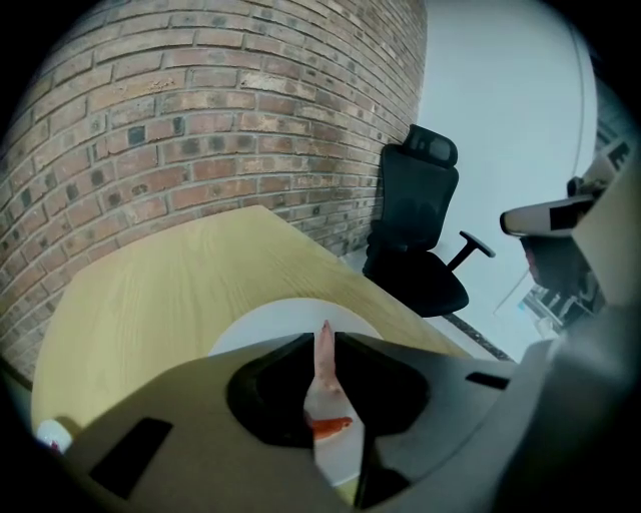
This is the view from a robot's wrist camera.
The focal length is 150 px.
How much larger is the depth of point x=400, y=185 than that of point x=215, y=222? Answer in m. 0.401
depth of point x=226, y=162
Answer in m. 0.319
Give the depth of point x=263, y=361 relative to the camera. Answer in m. 0.060
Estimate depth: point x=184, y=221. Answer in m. 0.317
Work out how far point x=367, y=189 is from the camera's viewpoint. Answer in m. 0.763
